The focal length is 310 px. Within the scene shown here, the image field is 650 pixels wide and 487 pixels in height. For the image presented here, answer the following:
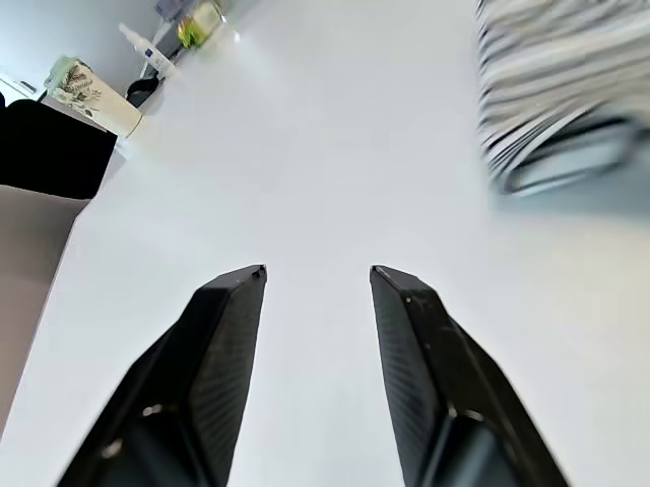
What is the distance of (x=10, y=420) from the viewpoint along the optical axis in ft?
1.169

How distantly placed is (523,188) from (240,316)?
126 millimetres

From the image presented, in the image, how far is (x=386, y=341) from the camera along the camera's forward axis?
0.082 meters

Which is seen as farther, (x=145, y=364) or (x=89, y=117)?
(x=89, y=117)

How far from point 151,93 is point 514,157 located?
84.5 cm

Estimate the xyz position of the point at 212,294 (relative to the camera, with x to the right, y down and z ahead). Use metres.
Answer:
(-0.027, 0.008, 0.071)

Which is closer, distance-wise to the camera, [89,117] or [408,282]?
[408,282]

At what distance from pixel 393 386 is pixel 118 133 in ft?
2.540

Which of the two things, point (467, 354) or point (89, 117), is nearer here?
point (467, 354)

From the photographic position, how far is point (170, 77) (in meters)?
0.691

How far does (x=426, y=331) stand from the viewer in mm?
61

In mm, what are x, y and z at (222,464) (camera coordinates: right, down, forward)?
(-22, 43, 65)

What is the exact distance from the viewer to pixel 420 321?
0.063 meters

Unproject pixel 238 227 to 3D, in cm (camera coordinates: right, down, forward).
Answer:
(-7.3, -2.7, 25.1)

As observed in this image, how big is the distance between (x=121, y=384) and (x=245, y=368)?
0.085 feet

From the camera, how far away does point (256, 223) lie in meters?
0.239

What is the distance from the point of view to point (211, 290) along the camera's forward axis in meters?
0.073

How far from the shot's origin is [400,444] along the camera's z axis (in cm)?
6.9

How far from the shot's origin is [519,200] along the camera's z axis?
131mm

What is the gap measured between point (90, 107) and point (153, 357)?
0.740 m
